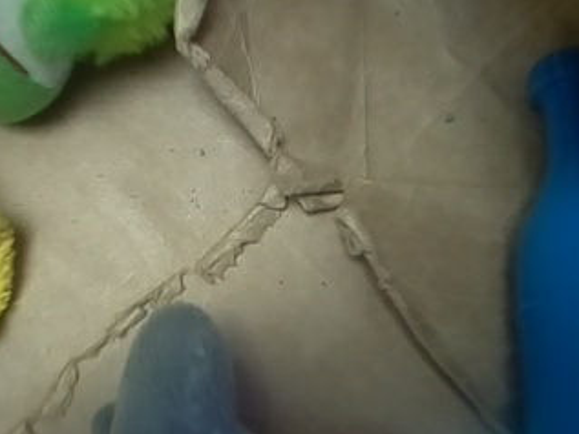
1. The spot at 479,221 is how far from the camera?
The camera sees the spot at 479,221 at a depth of 147 mm.
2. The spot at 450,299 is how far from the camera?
The camera sees the spot at 450,299 at a depth of 142 mm.
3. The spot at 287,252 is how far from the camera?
The camera sees the spot at 287,252 at a depth of 138 mm.
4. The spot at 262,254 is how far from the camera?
The camera sees the spot at 262,254 at a depth of 137 mm.
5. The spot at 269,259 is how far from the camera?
The camera sees the spot at 269,259 at a depth of 137 mm.
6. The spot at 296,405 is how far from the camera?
The camera sees the spot at 296,405 at a depth of 132 mm.
